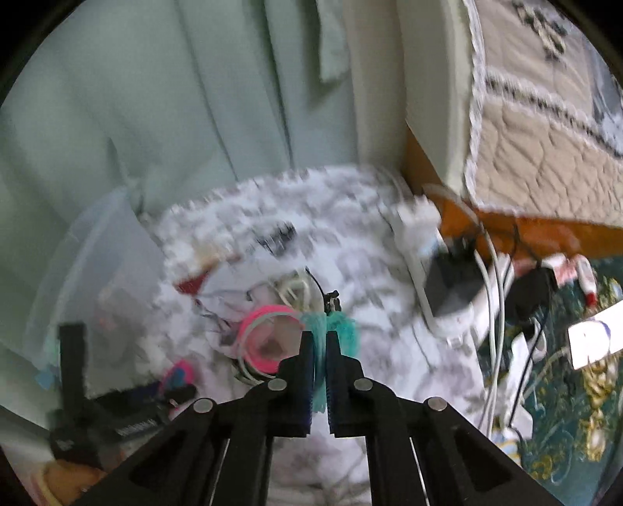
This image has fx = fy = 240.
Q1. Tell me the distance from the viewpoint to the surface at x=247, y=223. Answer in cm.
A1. It's about 37.5cm away.

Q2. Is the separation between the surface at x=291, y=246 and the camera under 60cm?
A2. yes

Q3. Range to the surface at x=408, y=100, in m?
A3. I'd say 0.277m.

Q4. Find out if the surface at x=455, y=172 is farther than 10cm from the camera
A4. yes

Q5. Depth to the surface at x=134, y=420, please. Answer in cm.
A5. Somewhere near 10.9cm.

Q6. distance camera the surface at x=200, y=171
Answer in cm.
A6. That's 42.9cm.

